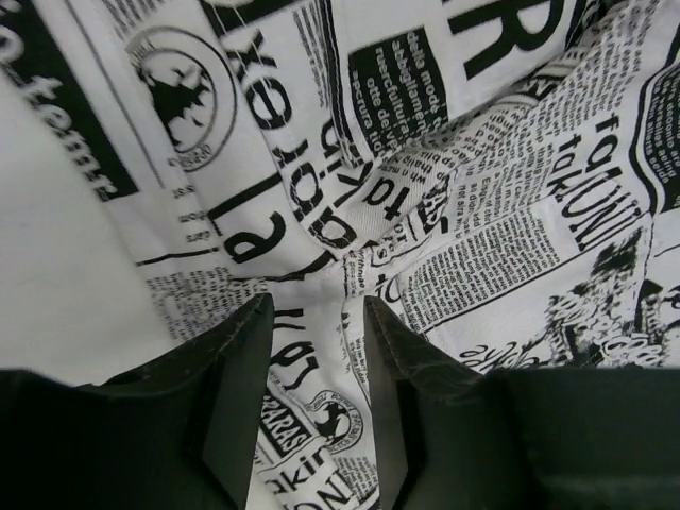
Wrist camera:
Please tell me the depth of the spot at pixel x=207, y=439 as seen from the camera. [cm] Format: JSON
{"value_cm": 7.4}
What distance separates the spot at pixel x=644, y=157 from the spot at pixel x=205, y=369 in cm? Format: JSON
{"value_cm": 24.5}
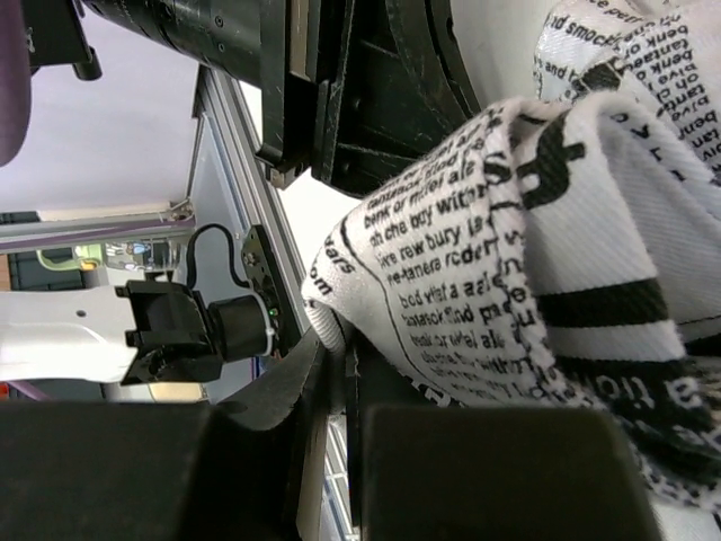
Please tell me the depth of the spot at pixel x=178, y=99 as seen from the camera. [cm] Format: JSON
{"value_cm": 56.0}
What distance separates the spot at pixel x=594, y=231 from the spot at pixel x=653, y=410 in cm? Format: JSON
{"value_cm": 3.2}
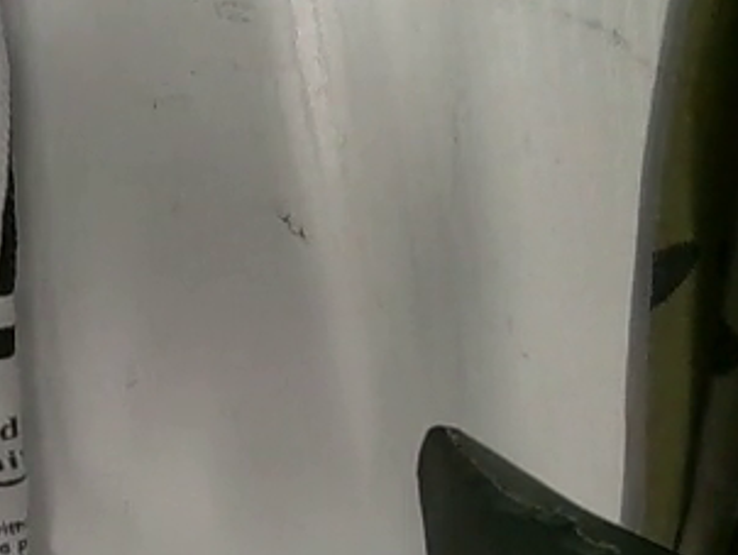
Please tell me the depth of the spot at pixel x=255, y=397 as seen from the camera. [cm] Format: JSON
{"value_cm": 17.3}
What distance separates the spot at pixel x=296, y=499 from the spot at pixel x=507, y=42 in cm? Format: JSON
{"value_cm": 9.1}
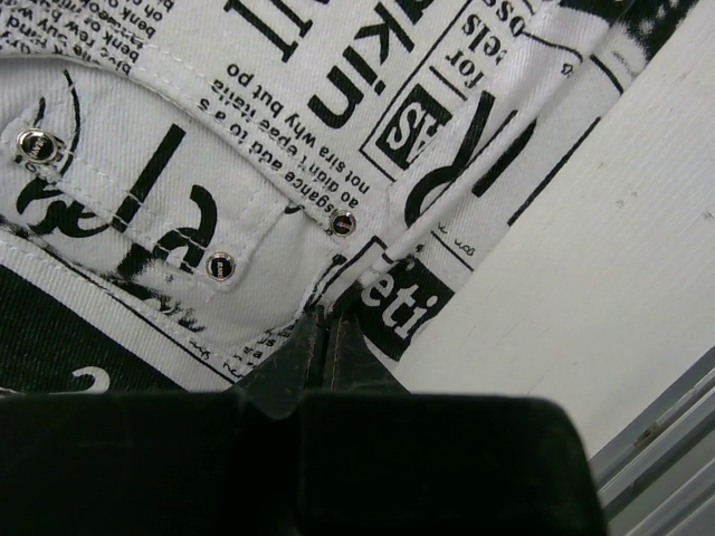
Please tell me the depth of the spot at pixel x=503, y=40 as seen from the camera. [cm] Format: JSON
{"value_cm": 12.4}
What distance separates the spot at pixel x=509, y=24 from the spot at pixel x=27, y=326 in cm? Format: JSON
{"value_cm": 17.0}
